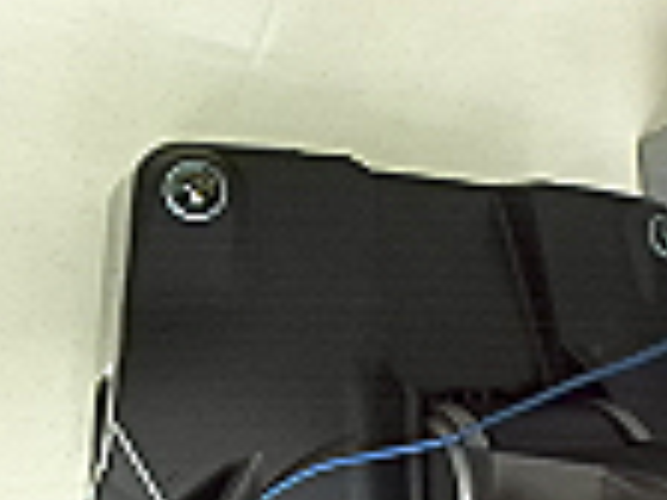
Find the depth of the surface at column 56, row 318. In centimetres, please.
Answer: 70.6
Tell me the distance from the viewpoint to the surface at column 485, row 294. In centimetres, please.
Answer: 58.0
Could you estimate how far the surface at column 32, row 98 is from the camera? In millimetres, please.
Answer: 730
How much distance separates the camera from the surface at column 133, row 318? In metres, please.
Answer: 0.434
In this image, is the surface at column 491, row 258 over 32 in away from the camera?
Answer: Nope.
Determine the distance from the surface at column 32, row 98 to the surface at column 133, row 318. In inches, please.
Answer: 18.3
